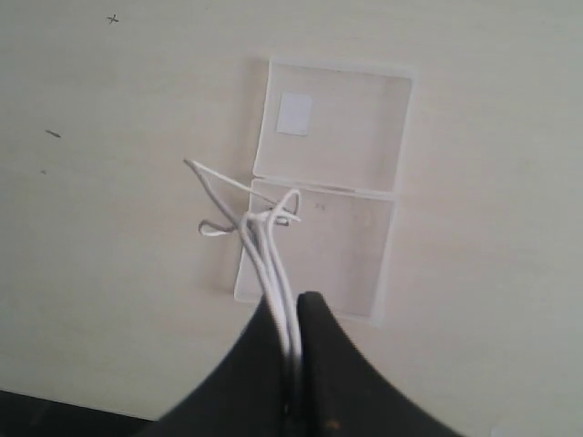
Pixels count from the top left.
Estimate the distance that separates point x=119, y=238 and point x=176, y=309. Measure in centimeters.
Close to 7.5 centimeters.

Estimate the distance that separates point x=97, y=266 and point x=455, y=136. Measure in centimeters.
Close to 30.1 centimeters.

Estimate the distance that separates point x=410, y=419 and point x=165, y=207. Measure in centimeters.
Close to 32.2 centimeters.

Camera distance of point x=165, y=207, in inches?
Looks like 14.3 inches.

